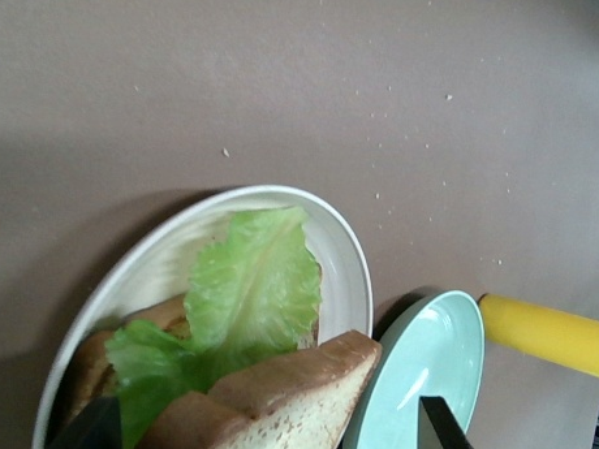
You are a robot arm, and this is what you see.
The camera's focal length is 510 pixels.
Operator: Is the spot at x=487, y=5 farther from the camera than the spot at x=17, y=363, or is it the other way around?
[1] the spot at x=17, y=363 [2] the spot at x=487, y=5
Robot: [2]
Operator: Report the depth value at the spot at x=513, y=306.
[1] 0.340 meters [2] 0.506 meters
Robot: [2]
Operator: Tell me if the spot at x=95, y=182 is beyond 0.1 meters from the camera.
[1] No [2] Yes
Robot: [2]
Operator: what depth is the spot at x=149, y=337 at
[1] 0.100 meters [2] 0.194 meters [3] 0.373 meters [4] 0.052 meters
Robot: [2]
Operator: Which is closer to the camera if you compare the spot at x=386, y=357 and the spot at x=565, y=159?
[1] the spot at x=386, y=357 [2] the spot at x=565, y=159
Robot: [1]
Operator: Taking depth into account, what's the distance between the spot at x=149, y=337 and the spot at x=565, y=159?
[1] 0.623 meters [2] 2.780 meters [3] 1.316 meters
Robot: [1]
